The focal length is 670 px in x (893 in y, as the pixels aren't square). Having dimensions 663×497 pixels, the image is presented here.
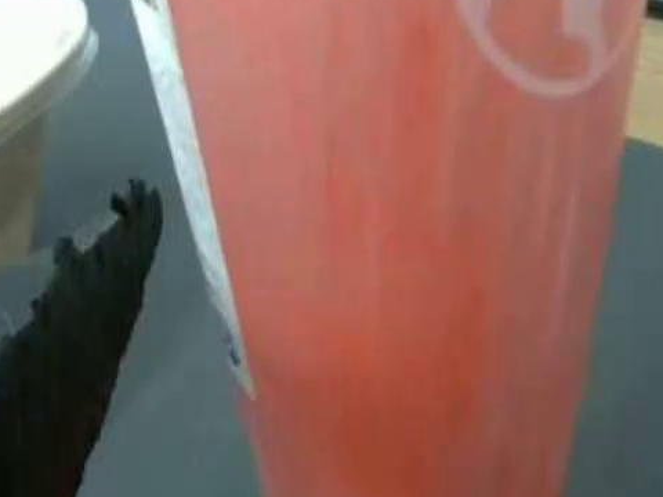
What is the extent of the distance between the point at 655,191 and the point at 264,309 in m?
0.20

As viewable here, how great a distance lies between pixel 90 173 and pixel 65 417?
21.3 cm

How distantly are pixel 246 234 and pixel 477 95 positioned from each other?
3.0cm

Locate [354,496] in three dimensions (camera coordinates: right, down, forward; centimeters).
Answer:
(0.3, 2.7, 10.0)

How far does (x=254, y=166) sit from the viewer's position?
7.5 centimetres

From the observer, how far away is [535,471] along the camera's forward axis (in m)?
0.10

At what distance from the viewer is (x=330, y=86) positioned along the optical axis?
2.62 inches

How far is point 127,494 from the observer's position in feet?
0.58

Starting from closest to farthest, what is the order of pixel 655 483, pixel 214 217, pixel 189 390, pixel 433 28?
pixel 433 28 → pixel 214 217 → pixel 655 483 → pixel 189 390

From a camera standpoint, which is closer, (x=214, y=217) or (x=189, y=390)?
(x=214, y=217)

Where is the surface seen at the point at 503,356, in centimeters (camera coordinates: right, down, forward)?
(2.2, 1.1, 8.7)

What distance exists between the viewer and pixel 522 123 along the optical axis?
70mm

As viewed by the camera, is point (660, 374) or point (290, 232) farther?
point (660, 374)

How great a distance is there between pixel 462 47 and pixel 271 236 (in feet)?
0.09

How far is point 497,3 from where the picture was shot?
0.06 m

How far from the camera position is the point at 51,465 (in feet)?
0.30

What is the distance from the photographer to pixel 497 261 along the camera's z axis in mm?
79

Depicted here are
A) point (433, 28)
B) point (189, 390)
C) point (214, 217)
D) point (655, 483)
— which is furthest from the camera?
point (189, 390)

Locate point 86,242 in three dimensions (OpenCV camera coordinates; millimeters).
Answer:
(-36, -1, 102)

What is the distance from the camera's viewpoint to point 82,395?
0.319 feet

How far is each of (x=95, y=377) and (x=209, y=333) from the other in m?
0.11

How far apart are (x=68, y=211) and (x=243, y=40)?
0.23 metres

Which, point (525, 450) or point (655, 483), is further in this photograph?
point (655, 483)
